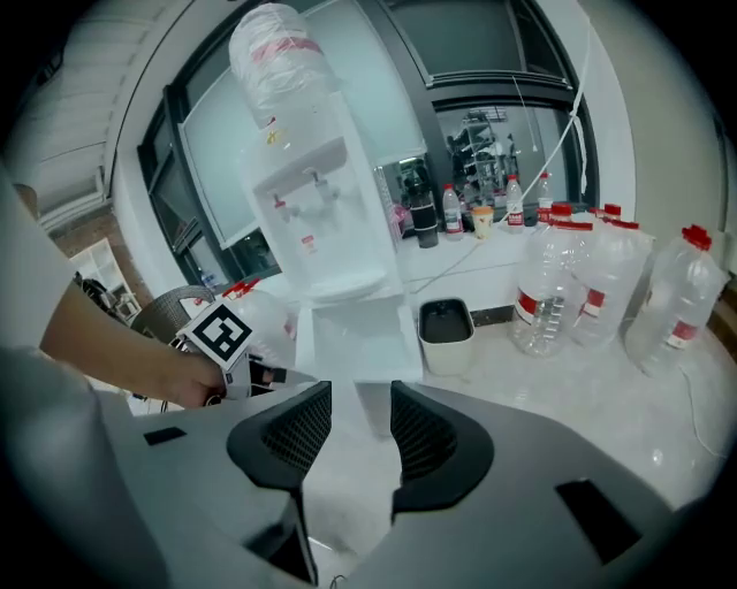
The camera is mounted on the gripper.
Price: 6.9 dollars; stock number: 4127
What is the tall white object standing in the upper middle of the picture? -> A water dispenser
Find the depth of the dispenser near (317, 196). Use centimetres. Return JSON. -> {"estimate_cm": 34.4}
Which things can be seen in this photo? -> In view are a water dispenser, bottles, large clear plastic jugs with red caps, a small bin, windows, a person's arm, a square black-and-white marker and gripper jaws.
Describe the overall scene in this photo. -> A wide, round-edged camera view looks past two black gripper jaws into an indoor room with a pale, shiny floor. A white appliance with taps stands by dark-framed windows, with bottles along the sill and large clear jugs on the floor to the right. On the left, a person's arm reaches in beside a device bearing a black-and-white square marker.
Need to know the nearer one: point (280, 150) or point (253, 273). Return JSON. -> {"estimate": "point (280, 150)"}
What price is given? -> The price given is 6.9 dollars.
